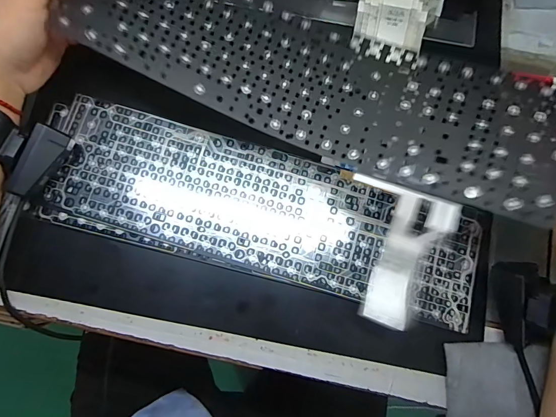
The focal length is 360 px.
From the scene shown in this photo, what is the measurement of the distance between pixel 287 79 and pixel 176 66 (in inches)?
3.78

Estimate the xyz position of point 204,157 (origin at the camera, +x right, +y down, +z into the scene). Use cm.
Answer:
(-7.5, -5.2, 35.9)

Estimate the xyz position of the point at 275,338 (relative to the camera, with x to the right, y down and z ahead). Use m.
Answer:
(-0.003, 0.122, 0.332)

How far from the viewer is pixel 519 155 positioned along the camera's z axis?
11.38 inches

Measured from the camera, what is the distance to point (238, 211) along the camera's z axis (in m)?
0.350

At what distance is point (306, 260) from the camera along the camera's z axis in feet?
1.134

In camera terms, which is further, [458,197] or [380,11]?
[380,11]

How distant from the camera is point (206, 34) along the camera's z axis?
12.32 inches

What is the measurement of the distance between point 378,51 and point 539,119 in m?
0.140

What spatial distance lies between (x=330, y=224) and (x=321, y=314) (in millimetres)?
86

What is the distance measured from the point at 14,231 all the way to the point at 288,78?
289 millimetres

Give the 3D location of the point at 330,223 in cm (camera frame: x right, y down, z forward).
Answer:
(5.0, 1.5, 35.5)

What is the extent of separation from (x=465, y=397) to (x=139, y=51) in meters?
0.418

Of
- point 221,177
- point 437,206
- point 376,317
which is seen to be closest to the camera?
point 376,317

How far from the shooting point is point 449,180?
0.960 feet

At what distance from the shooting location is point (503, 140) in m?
0.294

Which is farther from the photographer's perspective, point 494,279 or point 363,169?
point 494,279

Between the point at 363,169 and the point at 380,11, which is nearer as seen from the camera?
the point at 363,169

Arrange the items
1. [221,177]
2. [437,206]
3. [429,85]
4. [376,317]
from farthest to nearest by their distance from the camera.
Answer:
[221,177] → [429,85] → [437,206] → [376,317]

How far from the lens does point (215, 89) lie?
1.007ft

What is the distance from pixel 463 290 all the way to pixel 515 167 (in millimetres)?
129

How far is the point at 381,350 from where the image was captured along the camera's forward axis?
33.5 cm

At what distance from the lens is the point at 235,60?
31.5cm
